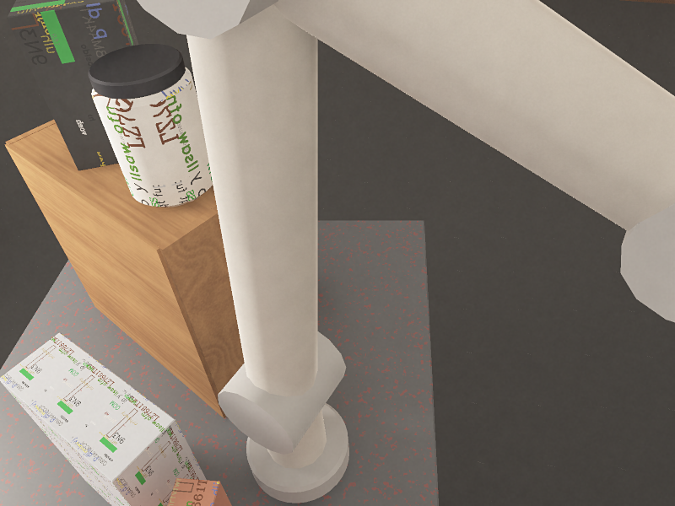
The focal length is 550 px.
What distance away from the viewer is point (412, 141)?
2357 millimetres

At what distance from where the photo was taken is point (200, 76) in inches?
11.33

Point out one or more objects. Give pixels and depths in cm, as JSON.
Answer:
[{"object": "jar", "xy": [153, 123], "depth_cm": 47.6}, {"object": "box", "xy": [67, 61], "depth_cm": 52.6}]

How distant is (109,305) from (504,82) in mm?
677

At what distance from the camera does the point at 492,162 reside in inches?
86.82

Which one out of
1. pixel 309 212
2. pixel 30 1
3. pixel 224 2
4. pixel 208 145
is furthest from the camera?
pixel 30 1

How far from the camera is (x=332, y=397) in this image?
2.324ft

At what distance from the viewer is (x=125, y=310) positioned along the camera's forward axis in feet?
2.384

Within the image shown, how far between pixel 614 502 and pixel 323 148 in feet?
5.444

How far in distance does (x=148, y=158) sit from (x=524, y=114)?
13.90 inches

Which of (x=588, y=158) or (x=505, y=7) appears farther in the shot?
(x=588, y=158)

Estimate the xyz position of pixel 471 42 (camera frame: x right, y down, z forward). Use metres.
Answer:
(0.058, -0.092, 0.242)

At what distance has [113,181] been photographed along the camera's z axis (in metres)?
0.583

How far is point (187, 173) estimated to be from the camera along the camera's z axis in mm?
521

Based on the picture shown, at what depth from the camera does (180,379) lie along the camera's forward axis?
73.5 cm

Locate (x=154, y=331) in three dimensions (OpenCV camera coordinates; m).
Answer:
(-0.225, 0.097, 0.682)

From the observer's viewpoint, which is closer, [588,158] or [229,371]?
[588,158]

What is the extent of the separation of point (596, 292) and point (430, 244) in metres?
0.534
